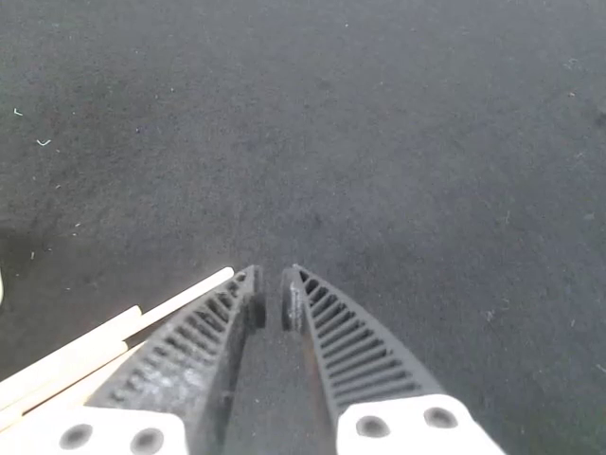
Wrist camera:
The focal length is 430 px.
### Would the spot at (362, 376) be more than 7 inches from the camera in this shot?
nope

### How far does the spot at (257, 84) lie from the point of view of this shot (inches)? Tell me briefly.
About 10.4 inches from the camera.

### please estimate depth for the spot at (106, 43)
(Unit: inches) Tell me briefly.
About 11.4 inches.

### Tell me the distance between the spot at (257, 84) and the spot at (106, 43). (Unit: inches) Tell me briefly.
Roughly 4.4 inches in a straight line.

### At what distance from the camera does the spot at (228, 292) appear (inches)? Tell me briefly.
4.8 inches or so.

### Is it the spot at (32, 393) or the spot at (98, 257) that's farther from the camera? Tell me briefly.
The spot at (98, 257), by depth.

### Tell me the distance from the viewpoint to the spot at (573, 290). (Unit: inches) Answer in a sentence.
It's 7.7 inches away.

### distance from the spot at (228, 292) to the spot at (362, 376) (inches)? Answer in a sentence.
It comes to 1.8 inches.

